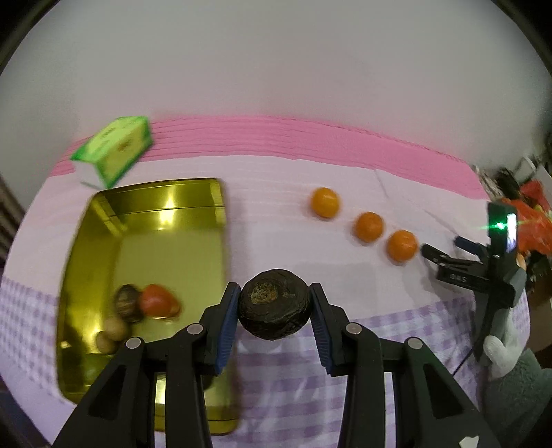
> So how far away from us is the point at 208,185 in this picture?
Approximately 0.215 m.
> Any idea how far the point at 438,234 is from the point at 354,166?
Approximately 0.187 m.
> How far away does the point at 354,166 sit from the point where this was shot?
Approximately 0.335 m.
